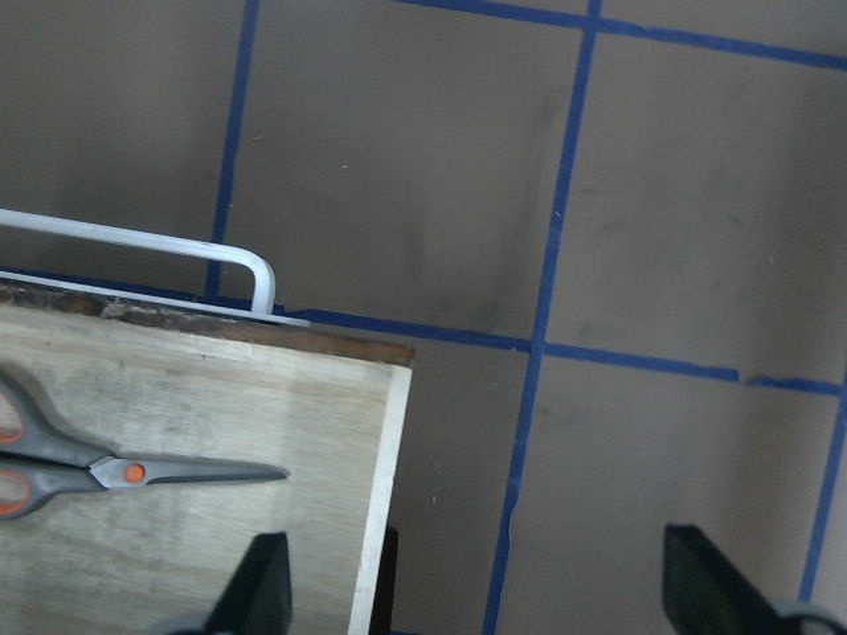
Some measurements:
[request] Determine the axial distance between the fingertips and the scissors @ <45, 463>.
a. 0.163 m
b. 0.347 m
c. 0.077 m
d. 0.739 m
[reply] a
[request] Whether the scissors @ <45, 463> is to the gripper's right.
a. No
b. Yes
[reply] a
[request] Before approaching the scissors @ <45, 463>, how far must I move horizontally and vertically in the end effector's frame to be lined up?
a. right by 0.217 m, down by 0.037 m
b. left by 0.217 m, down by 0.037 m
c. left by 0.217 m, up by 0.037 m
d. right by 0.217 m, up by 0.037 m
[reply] b
